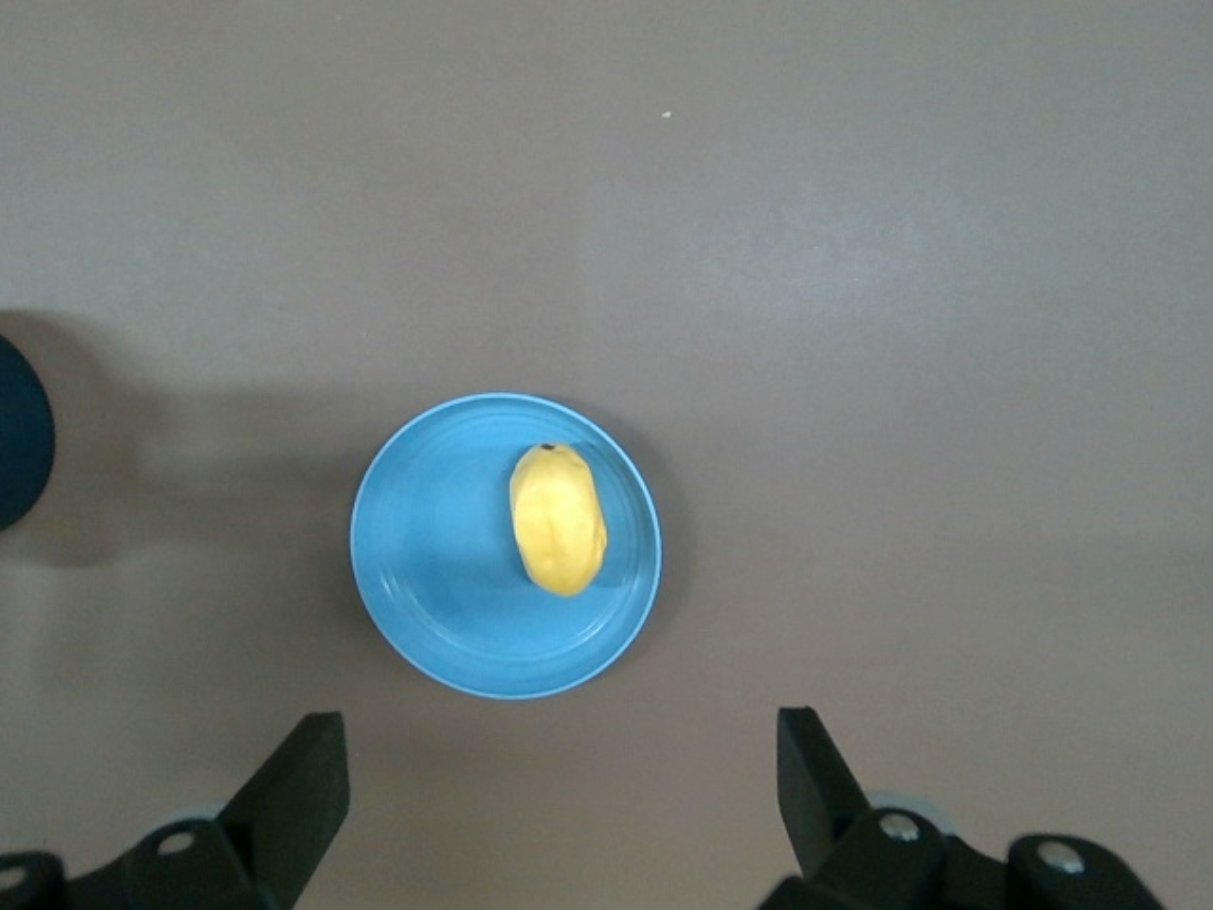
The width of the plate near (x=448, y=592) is 197 millimetres.
